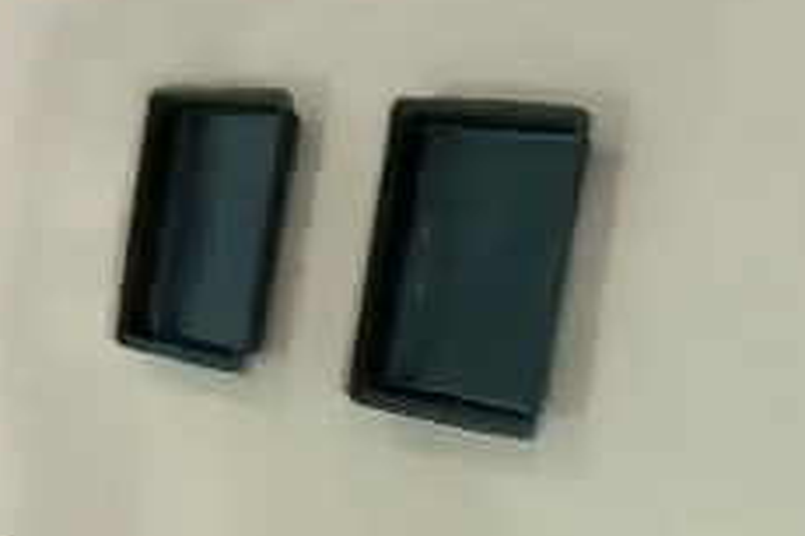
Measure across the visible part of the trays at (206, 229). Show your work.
Actual size ≈ 18.8 cm
Opposite edges: (188, 358), (227, 91)
Size in the image = √((227 − 188)² + (358 − 91)²) = 270 px
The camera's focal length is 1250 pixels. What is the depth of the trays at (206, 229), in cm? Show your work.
Distance = focal length × actual size ÷ size in the image = 1250 × 18.8 ÷ 270 = 87.0 cm
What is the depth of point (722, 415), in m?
0.676
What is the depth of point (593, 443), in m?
0.715
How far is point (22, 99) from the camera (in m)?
0.965
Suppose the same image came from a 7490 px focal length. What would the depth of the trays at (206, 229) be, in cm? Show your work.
Distance = focal length × actual size ÷ size in the image = 7490 × 18.8 ÷ 270 = 521.5 cm
